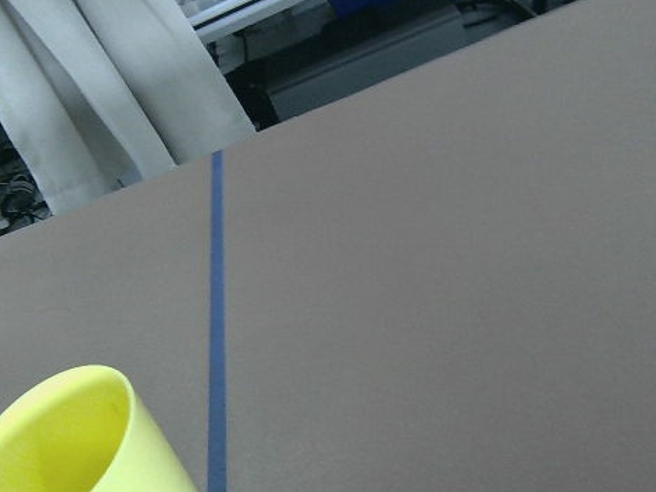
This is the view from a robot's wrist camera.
Weighing the spot at pixel (111, 35) against the spot at pixel (253, 204) for camera distance, the nearer is the spot at pixel (253, 204).
The 3D distance between the spot at pixel (35, 437) and the spot at pixel (111, 35) comes to 85 centimetres.
Comparing the spot at pixel (35, 437) with the spot at pixel (481, 258), the nearer to the camera is the spot at pixel (35, 437).
Looking through the camera, the spot at pixel (554, 133) is about 42 centimetres away.
The estimated depth of the spot at pixel (239, 435) from the camera is 32 centimetres.
The spot at pixel (534, 108) has a depth from the camera of 45 centimetres.
